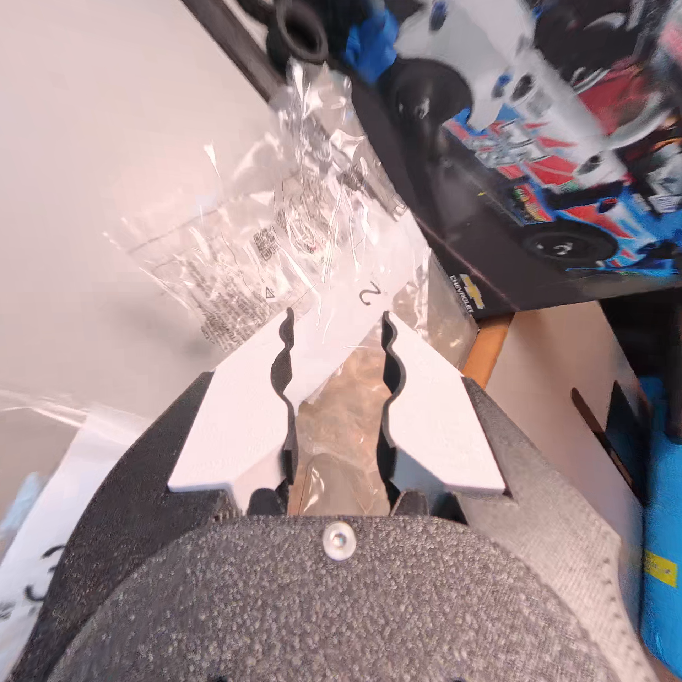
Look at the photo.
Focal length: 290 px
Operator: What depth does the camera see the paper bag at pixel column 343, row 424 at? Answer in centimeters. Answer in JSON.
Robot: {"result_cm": 20.6}
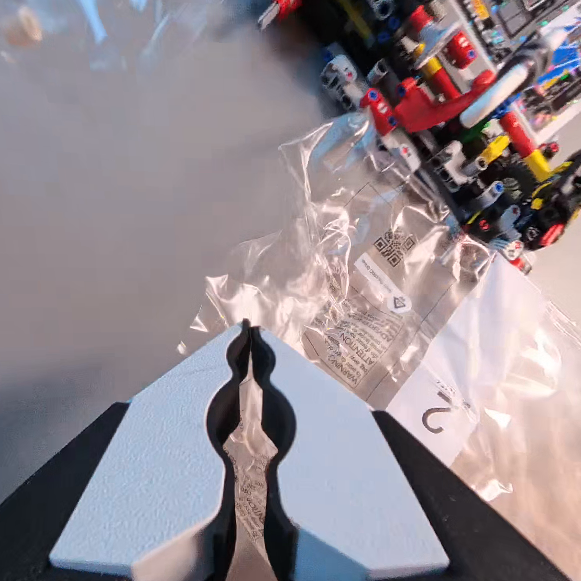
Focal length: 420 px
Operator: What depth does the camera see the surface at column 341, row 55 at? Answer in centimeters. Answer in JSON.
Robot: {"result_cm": 24.9}
